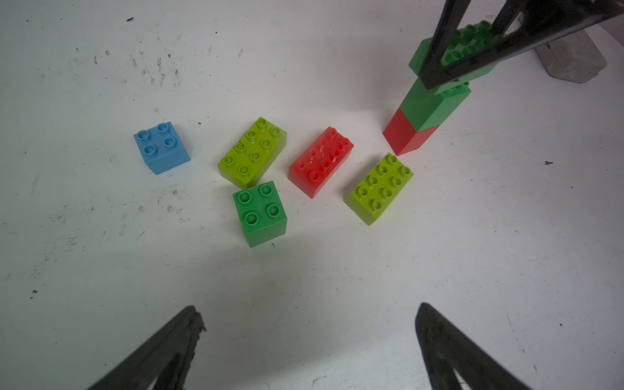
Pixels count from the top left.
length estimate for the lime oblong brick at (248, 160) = 2.5 inches
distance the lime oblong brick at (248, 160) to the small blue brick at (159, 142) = 3.0 inches
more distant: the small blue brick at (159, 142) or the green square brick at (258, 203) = the small blue brick
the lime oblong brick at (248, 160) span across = 1.4 inches
